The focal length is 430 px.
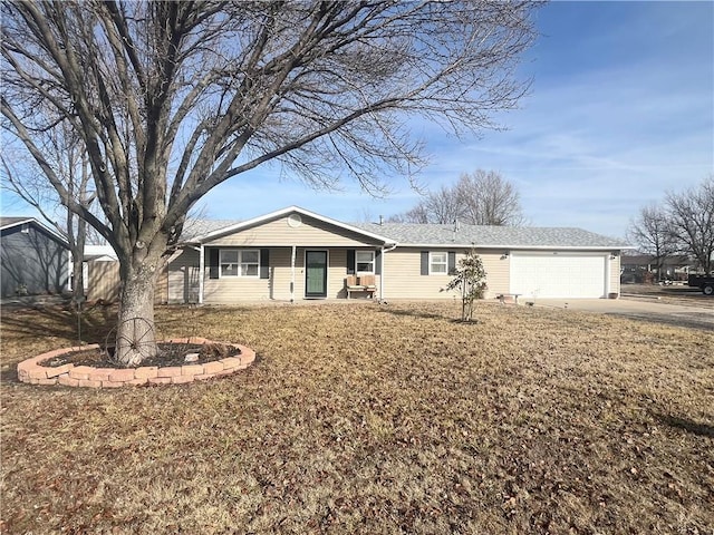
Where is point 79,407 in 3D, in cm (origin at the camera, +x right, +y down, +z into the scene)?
(-276, 140, 429)

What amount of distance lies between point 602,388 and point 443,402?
2116mm

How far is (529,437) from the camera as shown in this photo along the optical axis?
3756 mm

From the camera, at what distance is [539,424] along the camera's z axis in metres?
4.04

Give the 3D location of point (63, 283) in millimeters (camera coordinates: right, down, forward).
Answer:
(-16184, 891, 23656)

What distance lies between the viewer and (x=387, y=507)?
2.72 m

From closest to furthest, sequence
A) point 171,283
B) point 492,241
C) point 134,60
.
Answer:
point 134,60 < point 171,283 < point 492,241

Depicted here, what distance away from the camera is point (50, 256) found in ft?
75.3

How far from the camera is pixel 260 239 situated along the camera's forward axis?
1600cm

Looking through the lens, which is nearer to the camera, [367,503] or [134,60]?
[367,503]

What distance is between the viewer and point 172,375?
510cm

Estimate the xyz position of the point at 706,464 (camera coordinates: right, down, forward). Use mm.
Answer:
(2690, 1514, 3305)

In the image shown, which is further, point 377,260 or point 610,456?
point 377,260

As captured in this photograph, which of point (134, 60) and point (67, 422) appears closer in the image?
point (67, 422)

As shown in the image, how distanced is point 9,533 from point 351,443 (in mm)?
2260

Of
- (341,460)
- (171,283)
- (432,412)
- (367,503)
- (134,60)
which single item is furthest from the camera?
(171,283)

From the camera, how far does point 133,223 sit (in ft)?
19.0

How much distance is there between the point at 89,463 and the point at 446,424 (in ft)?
9.69

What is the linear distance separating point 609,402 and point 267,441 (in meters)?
3.65

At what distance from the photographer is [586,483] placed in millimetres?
3023

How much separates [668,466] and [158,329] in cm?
876

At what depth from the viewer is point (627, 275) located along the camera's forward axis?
171 ft

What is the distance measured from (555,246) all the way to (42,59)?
63.2ft
